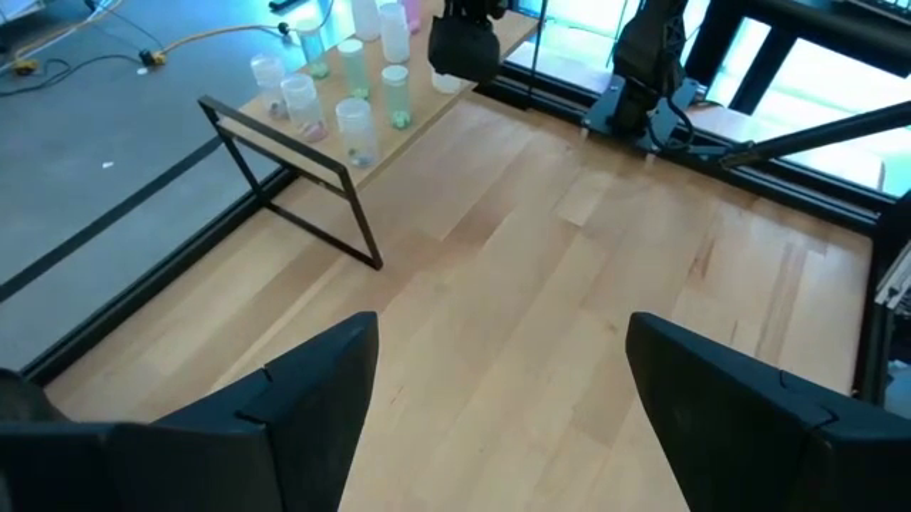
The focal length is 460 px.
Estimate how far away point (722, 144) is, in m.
0.681
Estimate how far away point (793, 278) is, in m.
0.562
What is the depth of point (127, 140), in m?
2.056
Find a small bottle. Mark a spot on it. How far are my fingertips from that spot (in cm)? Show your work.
Where the fingertips would meet: at (502, 341), depth ≈ 11.0 cm
Small bottle: at (393, 71), depth ≈ 46.0 cm
Ahead = object depth - fingertip depth = 46.0 - 11.0 = 35.0 cm
Right of the fingertips ≈ -7.6 cm
Down from the fingertips ≈ -20.9 cm
Total distance = √(ahead² + right² + down²) = √(35.0² + (-7.6)² + (-20.9)²) = 41.5 cm
